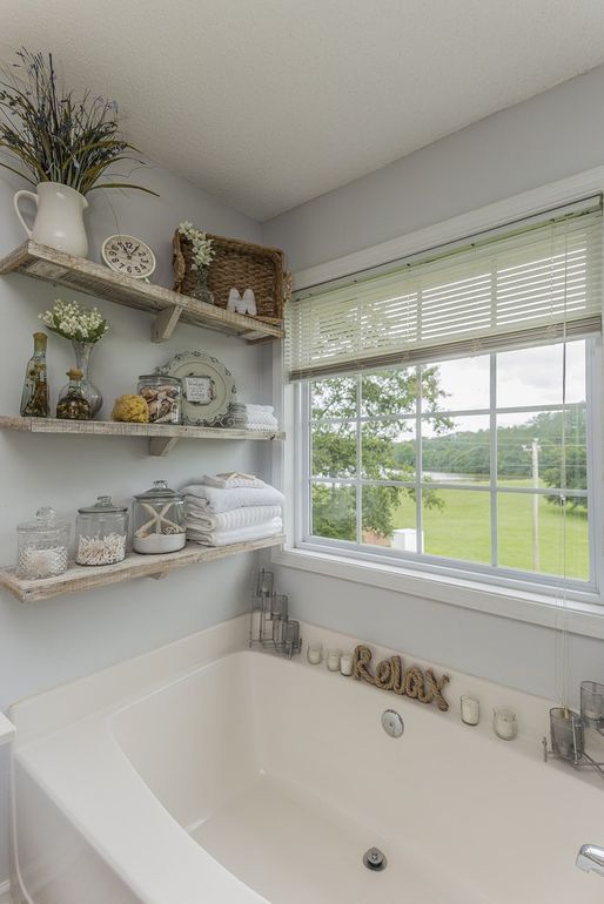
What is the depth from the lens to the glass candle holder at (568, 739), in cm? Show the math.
Edge pixels: (566, 707), (567, 762)
Physical size parallel to the image plane ≈ 15.2 cm
Size in the image = √((567 − 566)² + (762 − 707)²) = 55 px
Focal length ≈ 470 px
Distance = focal length × physical size / size in the image = 470 × 15.2 / 55 = 129.9 cm
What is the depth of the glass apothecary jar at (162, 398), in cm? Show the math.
Edge pixels: (159, 373), (159, 423)
Physical size parallel to the image plane ≈ 16.8 cm
Size in the image = 423 − 373 = 50 px
Distance = focal length × physical size / size in the image = 470 × 16.8 / 50 = 157.9 cm
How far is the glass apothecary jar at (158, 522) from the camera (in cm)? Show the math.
Edge pixels: (158, 481), (158, 554)
Physical size parallel to the image plane ≈ 24.9 cm
Size in the image = 554 − 481 = 73 px
Distance = focal length × physical size / size in the image = 470 × 24.9 / 73 = 160.3 cm
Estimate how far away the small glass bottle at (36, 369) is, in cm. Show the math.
Edge pixels: (35, 333), (34, 417)
Physical size parallel to the image plane ≈ 23.9 cm
Size in the image = √((35 − 34)² + (417 − 333)²) = 84 px
Distance = focal length × physical size / size in the image = 470 × 23.9 / 84 = 133.7 cm
